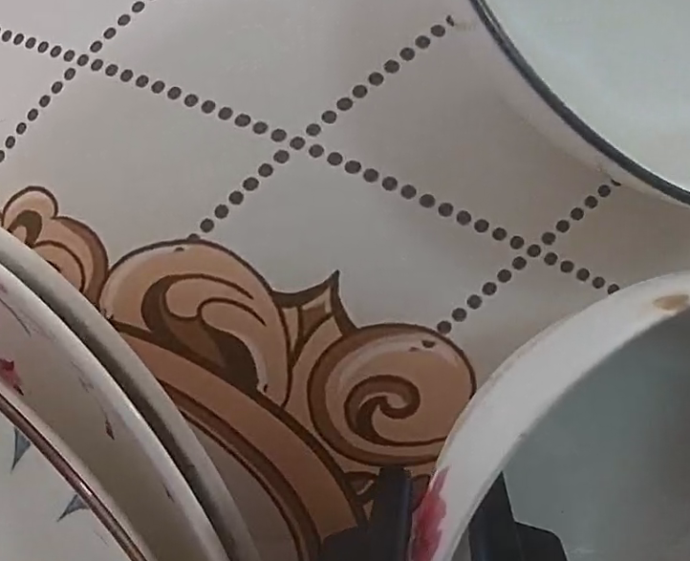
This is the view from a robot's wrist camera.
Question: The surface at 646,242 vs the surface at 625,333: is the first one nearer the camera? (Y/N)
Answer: N

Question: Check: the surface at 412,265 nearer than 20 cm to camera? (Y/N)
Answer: Y

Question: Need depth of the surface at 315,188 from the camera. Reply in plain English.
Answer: The range from the camera to the surface at 315,188 is 13.6 cm.

